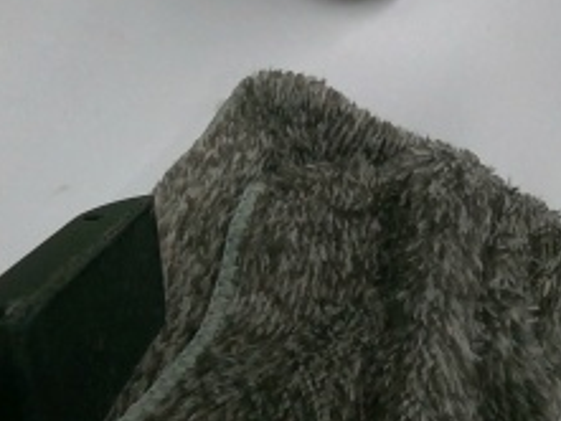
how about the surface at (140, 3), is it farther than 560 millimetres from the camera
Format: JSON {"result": false}
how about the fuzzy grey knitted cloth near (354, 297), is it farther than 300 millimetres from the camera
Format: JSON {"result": false}
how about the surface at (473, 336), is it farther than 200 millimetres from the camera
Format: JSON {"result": false}
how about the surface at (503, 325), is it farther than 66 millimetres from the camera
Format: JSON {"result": true}
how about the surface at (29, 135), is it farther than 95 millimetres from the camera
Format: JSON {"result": true}
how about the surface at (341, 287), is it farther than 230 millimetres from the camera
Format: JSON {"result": false}
